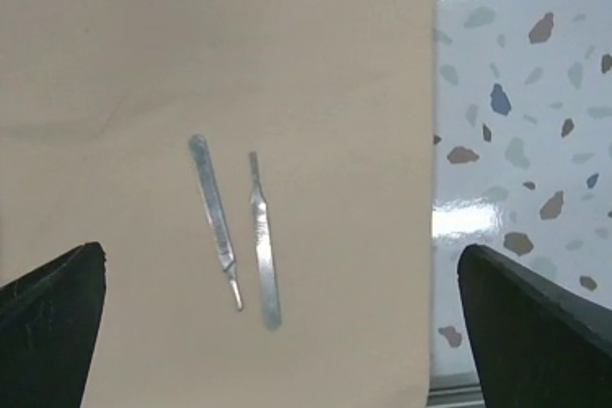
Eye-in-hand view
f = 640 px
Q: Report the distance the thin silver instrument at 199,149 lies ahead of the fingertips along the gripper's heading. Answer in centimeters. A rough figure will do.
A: 21 centimeters
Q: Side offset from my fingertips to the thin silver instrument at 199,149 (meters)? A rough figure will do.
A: left 0.06 meters
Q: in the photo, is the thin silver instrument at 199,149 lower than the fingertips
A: no
